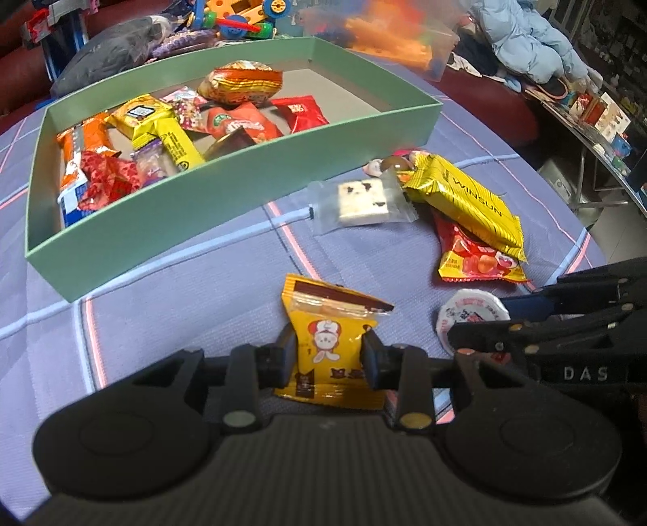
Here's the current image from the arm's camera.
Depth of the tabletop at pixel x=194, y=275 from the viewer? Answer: 0.179 m
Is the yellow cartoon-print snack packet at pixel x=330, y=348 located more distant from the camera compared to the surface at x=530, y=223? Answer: No
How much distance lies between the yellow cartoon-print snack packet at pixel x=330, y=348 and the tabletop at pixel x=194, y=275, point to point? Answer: 0.101 m
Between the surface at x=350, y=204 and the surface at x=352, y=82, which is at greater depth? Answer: The surface at x=352, y=82
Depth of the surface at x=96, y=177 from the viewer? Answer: 0.153 m
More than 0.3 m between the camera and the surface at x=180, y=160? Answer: No
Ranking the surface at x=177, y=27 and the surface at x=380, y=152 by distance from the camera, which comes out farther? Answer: The surface at x=177, y=27
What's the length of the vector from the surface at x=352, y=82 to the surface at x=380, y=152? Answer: 0.157 m
